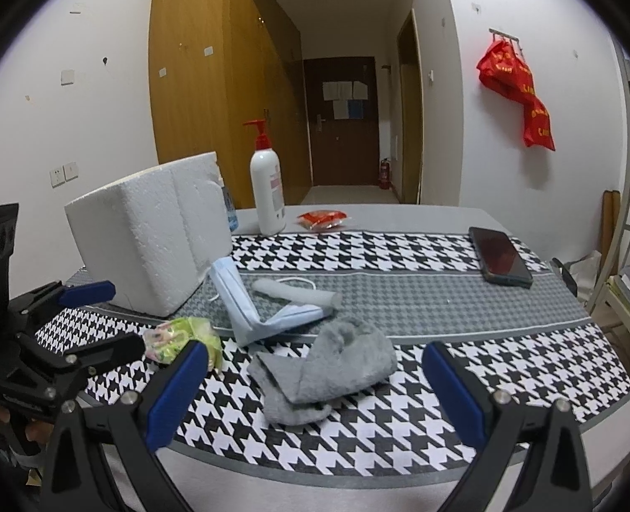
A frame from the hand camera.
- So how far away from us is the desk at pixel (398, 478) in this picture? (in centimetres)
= 10.6
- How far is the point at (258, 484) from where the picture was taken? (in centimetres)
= 10.9
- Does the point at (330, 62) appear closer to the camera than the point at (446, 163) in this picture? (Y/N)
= N
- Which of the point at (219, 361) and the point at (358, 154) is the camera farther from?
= point at (358, 154)
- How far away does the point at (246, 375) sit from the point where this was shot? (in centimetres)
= 19.2
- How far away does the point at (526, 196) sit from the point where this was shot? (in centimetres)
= 108.8
